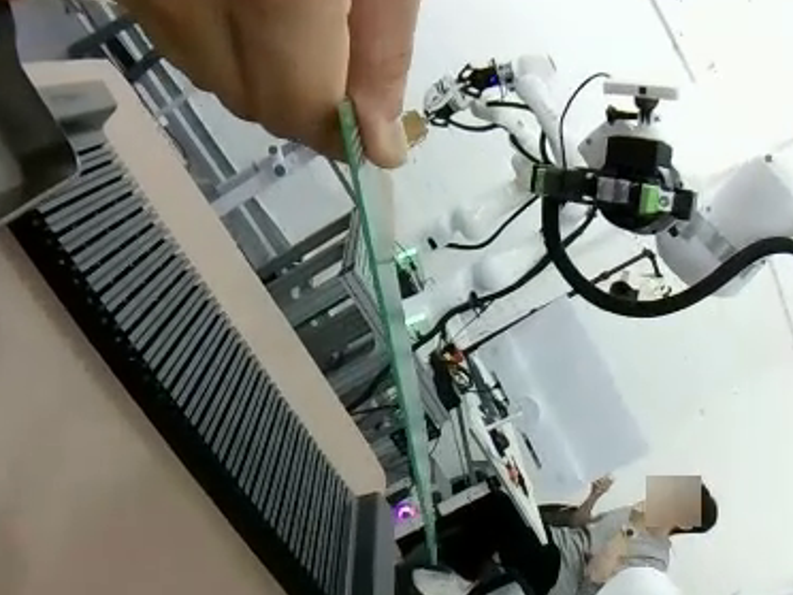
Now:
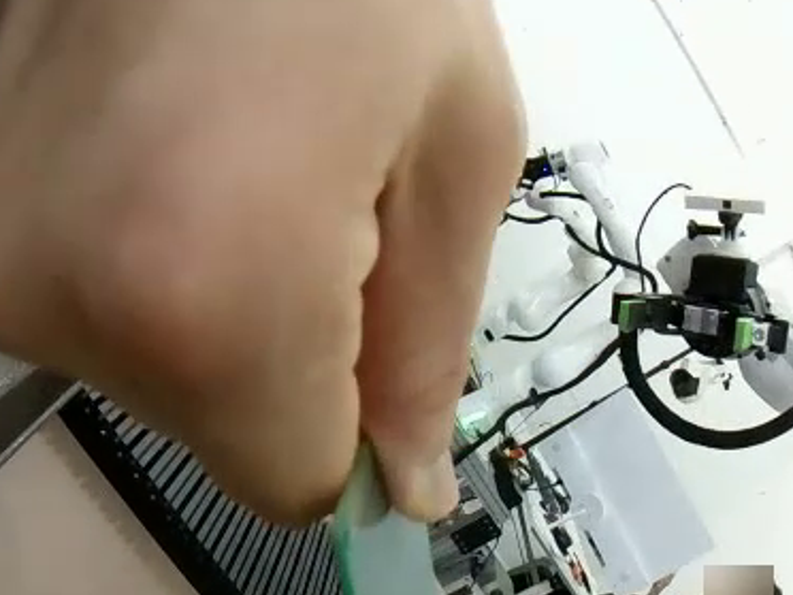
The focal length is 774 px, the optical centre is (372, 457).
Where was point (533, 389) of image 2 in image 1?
[473, 292]
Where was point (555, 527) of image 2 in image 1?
[493, 429]
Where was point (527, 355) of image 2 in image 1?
[468, 260]
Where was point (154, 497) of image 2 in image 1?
[105, 320]
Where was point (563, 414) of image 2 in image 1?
[503, 321]
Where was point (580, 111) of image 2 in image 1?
[532, 30]
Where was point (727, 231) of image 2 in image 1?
[643, 116]
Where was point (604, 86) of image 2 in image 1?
[556, 6]
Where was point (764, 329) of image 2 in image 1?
[669, 196]
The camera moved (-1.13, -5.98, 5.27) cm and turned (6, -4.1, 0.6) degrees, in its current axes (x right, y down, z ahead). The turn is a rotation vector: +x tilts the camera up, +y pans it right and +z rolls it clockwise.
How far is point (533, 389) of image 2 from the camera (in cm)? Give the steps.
In image 1: (473, 292)
Lens distortion: small
Without the rotation = (473, 292) rotated by (-6, 4.1, -0.6) degrees = (527, 372)
Shift in y = 372 − 389 = -17 px
Pixels from centre = 372 − 457 = -85 px
Depth = (focal length × move down − pixels from centre × move ahead) / shift = (774 × (-5.98) − (-85) × 5.27) / (-17) = (-4628.52 − (-447.95)) / (-17) = -4180.57 / (-17) = 245.9 cm
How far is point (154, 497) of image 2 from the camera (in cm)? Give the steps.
In image 1: (105, 320)
Lens distortion: too large to triangulate
Estimated depth ≈ 44.1 cm
